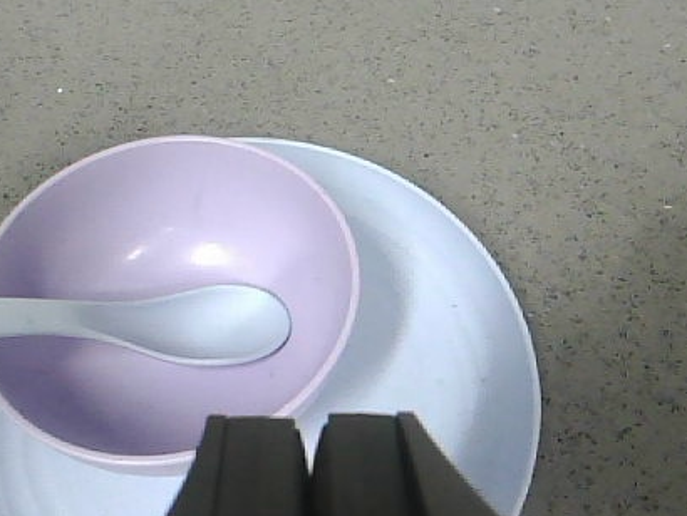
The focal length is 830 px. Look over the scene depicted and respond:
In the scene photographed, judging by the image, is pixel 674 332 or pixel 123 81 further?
pixel 123 81

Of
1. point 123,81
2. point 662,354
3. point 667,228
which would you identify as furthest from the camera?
point 123,81

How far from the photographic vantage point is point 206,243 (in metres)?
0.347

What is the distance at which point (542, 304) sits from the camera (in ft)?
1.156

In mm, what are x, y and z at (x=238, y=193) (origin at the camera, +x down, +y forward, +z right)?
(-26, 333, -42)

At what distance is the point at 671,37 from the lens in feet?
1.488

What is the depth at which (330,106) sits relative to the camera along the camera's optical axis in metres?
0.420

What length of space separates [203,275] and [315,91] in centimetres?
12.8

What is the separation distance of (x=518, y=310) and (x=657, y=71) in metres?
0.193

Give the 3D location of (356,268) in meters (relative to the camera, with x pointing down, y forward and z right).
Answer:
(0.004, 0.286, 0.005)

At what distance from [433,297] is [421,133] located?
104 millimetres

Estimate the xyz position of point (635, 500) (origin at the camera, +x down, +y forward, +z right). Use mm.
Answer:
(87, 306, 104)

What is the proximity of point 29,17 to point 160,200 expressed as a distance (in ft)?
0.626

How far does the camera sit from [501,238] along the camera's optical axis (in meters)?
0.372

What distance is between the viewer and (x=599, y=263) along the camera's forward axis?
0.365 meters

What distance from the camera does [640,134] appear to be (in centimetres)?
41.1

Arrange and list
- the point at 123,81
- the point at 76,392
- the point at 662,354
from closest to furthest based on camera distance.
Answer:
the point at 76,392
the point at 662,354
the point at 123,81

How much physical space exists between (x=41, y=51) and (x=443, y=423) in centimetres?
29.1

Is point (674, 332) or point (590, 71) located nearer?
point (674, 332)

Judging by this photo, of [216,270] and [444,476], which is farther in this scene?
[216,270]

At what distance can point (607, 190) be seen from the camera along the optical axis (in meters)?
0.390

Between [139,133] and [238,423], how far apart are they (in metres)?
0.323

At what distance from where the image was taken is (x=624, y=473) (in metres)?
0.312
